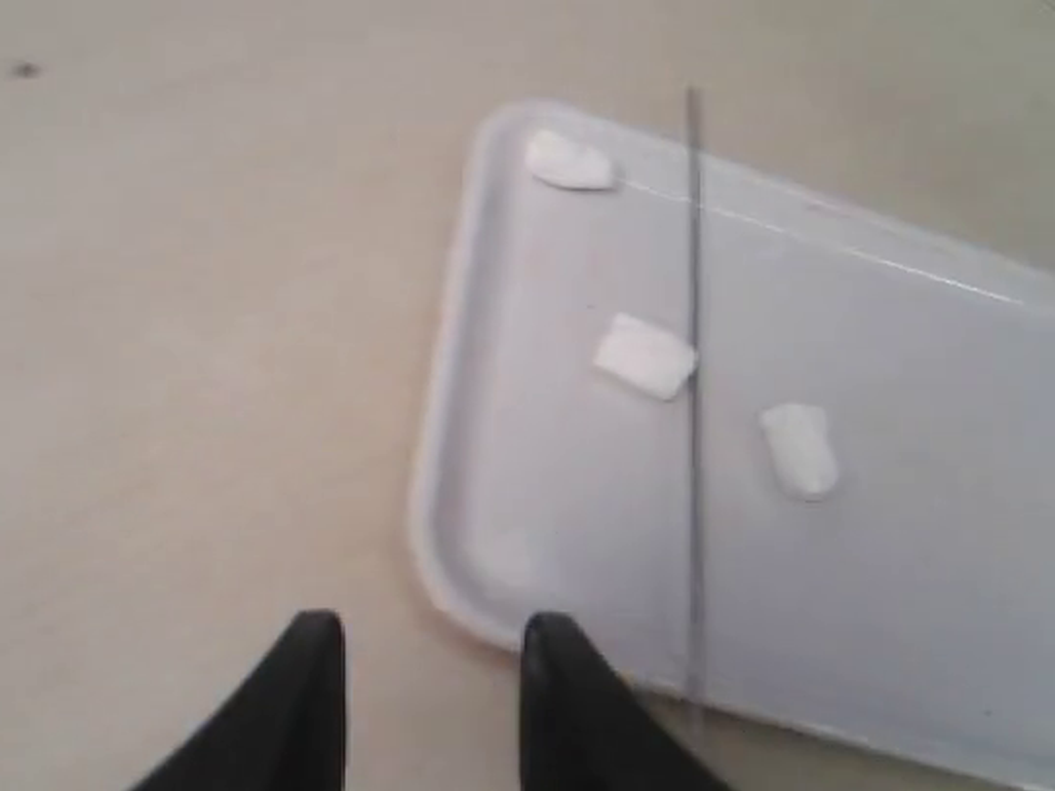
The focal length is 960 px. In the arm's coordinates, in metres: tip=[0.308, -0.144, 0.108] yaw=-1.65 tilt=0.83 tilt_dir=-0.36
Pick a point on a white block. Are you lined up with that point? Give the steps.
White block: pixel (646, 355)
Going straight down, the gripper lands at: (286, 768)
Gap right in the picture ≈ 0.105 m
Gap up in the picture ≈ 0.125 m
Picture right, in the arm's axes = (cos(yaw), sin(yaw)) = (cos(-1.65), sin(-1.65)) = (-0.079, -0.997)
Picture up, in the arm's axes = (-sin(yaw), cos(yaw)) = (0.997, -0.079)
Move = gap right × picture right + gap up × picture up = 0.105 × (-0.079, -0.997) + 0.125 × (0.997, -0.079) = (0.116, -0.115) m
Goal = tip + move = (0.308, -0.144) + (0.116, -0.115) = (0.424, -0.259) m
Distance to move = √(0.116² + (-0.115)²) = 0.163 m
Lined up (within 0.02 m)? 0.163 ≥ 0.02, so no
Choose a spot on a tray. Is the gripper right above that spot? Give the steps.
Tray: pixel (884, 622)
Going straight down, the gripper lands at: (286, 768)
Gap right in the picture ≈ 0.172 m
Gap up in the picture ≈ 0.045 m
Picture right, in the arm's axes = (cos(yaw), sin(yaw)) = (cos(-1.65), sin(-1.65)) = (-0.079, -0.997)
Picture up, in the arm's axes = (-sin(yaw), cos(yaw)) = (0.997, -0.079)
Move = gap right × picture right + gap up × picture up = 0.172 × (-0.079, -0.997) + 0.045 × (0.997, -0.079) = (0.031, -0.175) m
Goal = tip + move = (0.308, -0.144) + (0.031, -0.175) = (0.339, -0.319) m
Distance to move = √(0.031² + (-0.175)²) = 0.178 m
Lined up (within 0.02 m)? 0.178 ≥ 0.02, so no
